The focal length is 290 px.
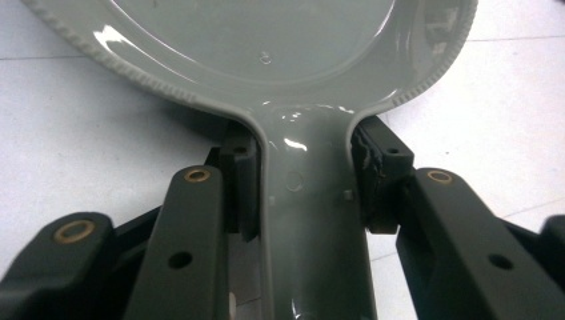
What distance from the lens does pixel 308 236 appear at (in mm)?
85

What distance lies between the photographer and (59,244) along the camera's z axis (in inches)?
2.17

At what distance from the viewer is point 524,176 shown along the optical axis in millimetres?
148

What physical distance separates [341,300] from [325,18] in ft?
0.347

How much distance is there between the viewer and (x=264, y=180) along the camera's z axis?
8.8cm

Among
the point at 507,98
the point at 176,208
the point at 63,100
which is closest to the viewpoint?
the point at 176,208

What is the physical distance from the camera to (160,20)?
0.323ft

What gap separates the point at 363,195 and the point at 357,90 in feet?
0.140

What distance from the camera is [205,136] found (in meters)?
0.105

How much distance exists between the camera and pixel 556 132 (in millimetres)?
160

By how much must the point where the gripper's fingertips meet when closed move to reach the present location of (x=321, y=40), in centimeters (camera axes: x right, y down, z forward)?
(1.1, -4.5, 1.1)

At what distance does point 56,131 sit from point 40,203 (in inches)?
0.89

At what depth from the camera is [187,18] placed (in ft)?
0.332

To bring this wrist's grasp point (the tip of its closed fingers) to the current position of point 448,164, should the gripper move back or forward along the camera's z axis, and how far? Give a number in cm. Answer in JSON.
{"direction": "forward", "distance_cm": 2.8}

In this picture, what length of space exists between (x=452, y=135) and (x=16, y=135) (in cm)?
17.1

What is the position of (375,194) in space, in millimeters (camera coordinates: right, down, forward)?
(27, 10, 83)

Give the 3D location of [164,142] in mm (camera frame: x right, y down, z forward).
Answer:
(-41, -6, 100)

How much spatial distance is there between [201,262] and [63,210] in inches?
2.51

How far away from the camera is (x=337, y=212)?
8.8cm

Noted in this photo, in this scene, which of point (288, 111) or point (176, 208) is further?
point (288, 111)

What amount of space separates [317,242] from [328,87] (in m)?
0.059

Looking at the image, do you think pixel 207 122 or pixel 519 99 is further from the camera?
pixel 519 99

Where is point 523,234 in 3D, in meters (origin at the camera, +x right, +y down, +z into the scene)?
(0.059, 0.018, 0.070)

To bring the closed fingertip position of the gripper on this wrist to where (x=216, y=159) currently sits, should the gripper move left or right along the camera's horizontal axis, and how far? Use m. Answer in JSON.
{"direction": "left", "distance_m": 0.025}

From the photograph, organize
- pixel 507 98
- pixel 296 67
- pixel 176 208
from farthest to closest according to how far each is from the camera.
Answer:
pixel 507 98 → pixel 296 67 → pixel 176 208

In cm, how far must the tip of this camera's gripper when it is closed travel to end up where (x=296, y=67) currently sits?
3.2
